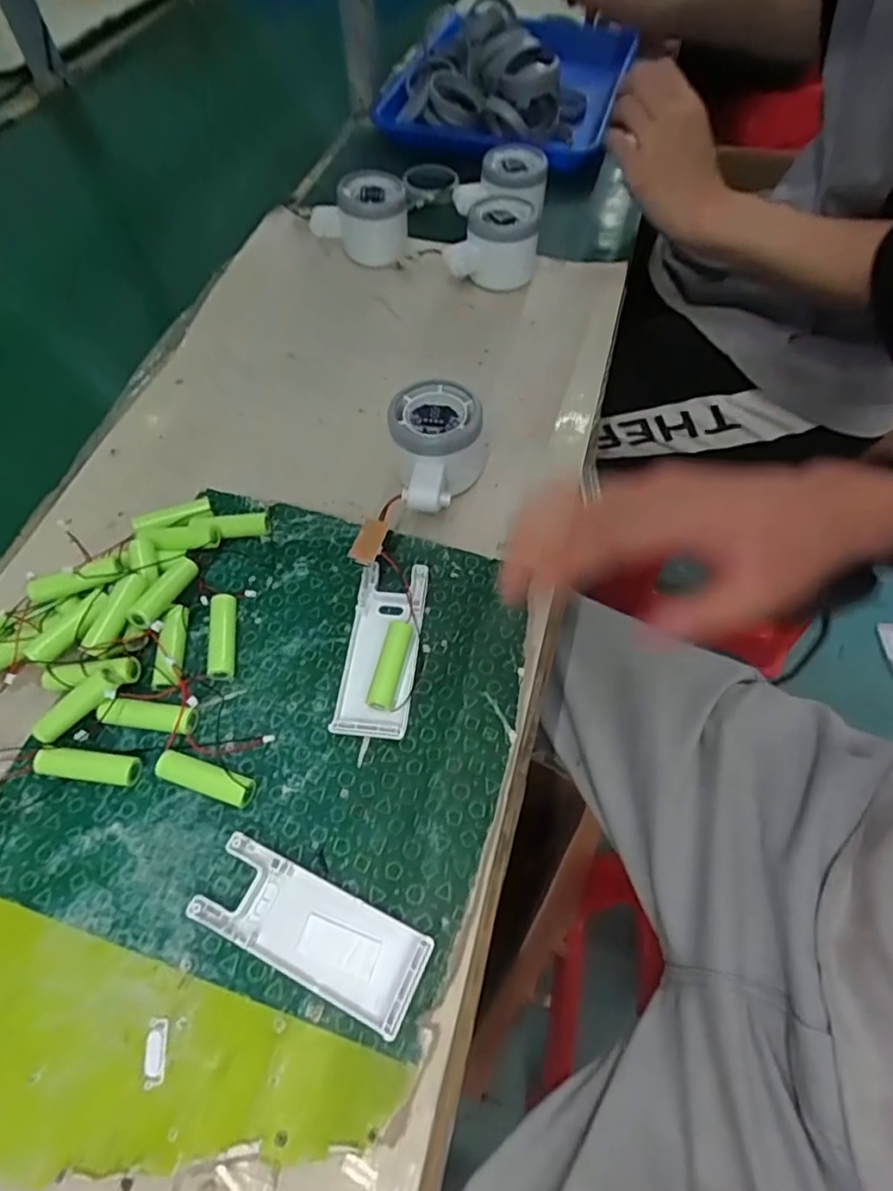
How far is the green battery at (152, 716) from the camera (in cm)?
31.7
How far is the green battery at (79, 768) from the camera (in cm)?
30.6
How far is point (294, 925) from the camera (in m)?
0.261
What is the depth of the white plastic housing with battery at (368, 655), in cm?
33.7
